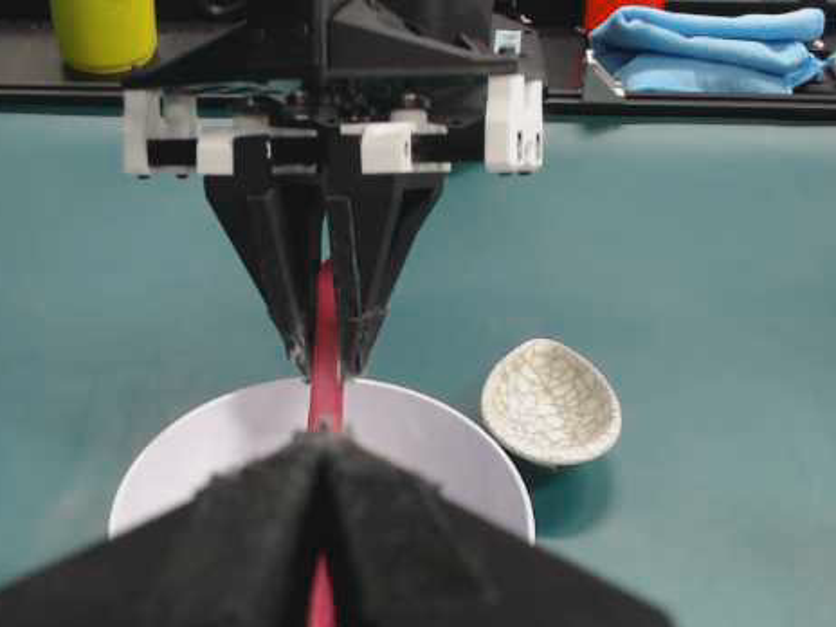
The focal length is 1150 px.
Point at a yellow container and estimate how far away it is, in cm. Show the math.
Position in the image: (103, 29)
Endpoints: (58, 36), (155, 36)
Size in pixels = 155 - 58 = 97 px
Physical size ≈ 7.0 cm
Distance = focal length · physical size / size in pixels = 1150 · 7.0 / 97 = 83.0 cm
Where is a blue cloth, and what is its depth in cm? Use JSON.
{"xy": [712, 44], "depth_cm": 82.2}
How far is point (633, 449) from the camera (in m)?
0.538
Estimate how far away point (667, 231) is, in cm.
68.1
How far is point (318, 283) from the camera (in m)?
0.369
